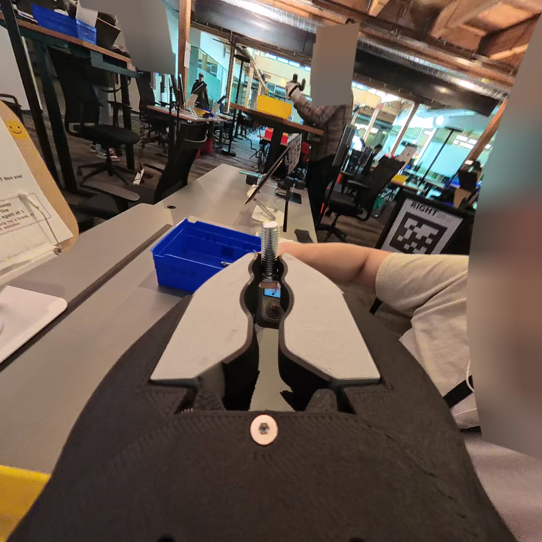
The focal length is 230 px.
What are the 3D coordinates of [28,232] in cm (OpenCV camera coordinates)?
(-36.6, -5.8, 34.5)

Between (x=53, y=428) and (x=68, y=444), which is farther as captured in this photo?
(x=53, y=428)

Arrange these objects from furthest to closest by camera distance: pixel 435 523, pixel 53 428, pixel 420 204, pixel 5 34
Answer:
pixel 5 34
pixel 420 204
pixel 53 428
pixel 435 523

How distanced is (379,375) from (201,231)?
0.69 m

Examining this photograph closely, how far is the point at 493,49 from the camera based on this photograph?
14.042ft

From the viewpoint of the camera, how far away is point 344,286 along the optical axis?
2.05 metres

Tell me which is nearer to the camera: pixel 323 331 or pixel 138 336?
pixel 323 331

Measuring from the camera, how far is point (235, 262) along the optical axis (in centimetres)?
11.6

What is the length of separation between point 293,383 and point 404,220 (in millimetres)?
994

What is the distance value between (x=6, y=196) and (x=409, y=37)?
21.720 ft

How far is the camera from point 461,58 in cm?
445.0

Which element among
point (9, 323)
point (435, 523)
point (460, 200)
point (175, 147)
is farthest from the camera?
point (460, 200)

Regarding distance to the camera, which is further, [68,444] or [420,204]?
[420,204]

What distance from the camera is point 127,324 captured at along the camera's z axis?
45.6 cm

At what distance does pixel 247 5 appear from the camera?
4349 mm

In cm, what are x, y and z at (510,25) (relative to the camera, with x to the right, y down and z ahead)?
(425.0, -434.5, 402.5)

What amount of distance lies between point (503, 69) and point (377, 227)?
421.2 centimetres

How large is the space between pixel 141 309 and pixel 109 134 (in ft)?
8.78

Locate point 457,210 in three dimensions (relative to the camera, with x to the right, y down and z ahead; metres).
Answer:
(0.617, -0.202, 0.753)

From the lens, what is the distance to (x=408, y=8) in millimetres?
4304

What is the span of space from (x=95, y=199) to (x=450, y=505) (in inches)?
67.86

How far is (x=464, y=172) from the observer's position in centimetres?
253.2

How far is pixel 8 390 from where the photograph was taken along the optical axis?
32.2 cm
